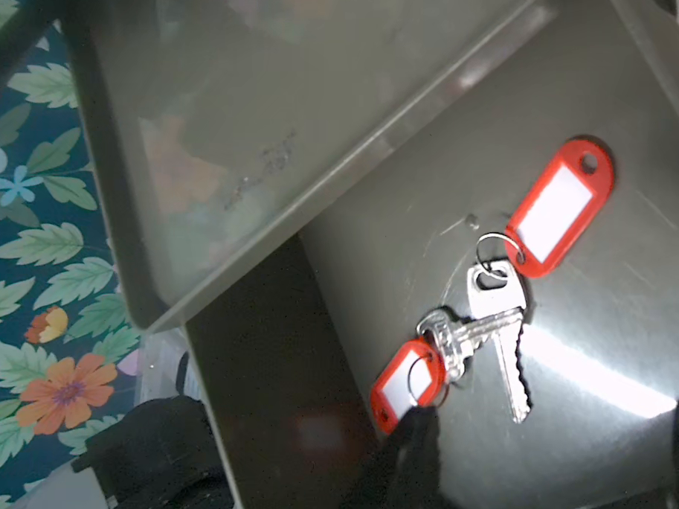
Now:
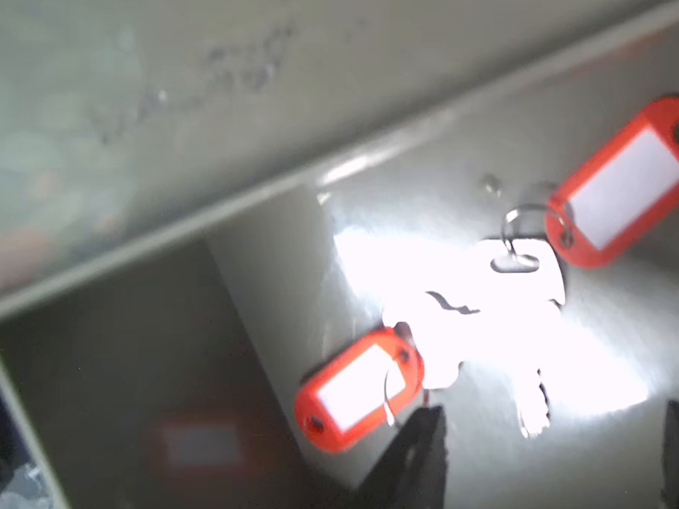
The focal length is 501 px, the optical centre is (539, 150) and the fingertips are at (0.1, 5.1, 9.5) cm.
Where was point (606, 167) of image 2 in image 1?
[539, 198]
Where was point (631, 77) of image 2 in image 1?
[547, 126]
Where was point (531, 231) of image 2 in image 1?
[501, 254]
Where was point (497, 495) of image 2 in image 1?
[504, 476]
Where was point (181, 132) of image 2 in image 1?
[253, 194]
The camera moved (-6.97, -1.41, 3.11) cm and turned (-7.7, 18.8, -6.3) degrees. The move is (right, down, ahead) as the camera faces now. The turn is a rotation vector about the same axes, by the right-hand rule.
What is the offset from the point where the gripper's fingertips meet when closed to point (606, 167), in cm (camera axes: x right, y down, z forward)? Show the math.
Same point in image 1: (539, 198)
Lens distortion: small
Corrected for the turn = (539, 198) rotated by (7.7, -18.8, 6.3) degrees = (367, 121)
Disparity in x = 367 - 606 = -239 px
Pixels from centre = 367 - 539 = -172 px
Depth = (focal length * move right - pixels from centre * move ahead) / disparity = (501 * (-6.97) - (-172) * 3.11) / (-239) = (-3491.97 - (-534.92)) / (-239) = -2957.05 / (-239) = 12.4 cm
Right of the camera = (x - centre x) * depth / focal length = (606 - 539) * 12.4 / 501 = 1.7 cm
Down from the camera = (y - centre y) * depth / focal length = (167 - 150) * 12.4 / 501 = 0.4 cm
Offset = (right, down, depth) - fingertips = (1.7, 0.4, 12.4) - (0.1, 5.1, 9.5) = (1.6, -4.7, 2.9) cm
Between the fingers? no
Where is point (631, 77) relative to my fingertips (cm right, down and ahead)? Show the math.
Same point in image 1: (547, 126)
Lens distortion: small
Corrected for the turn = (547, 126) rotated by (7.7, -18.8, 6.3) degrees = (383, 46)
Disparity in x = 383 - 631 = -248 px
Pixels from centre = 383 - 539 = -156 px
Depth = (focal length * move right - pixels from centre * move ahead) / disparity = (501 * (-6.97) - (-156) * 3.11) / (-248) = (-3491.97 - (-485.16)) / (-248) = -3006.81 / (-248) = 12.1 cm
Right of the camera ~ 2.2 cm
Down from the camera ~ -1.6 cm
Offset = (right, down, depth) - fingertips = (2.2, -1.6, 12.1) - (0.1, 5.1, 9.5) = (2.1, -6.7, 2.6) cm
Between the fingers? no
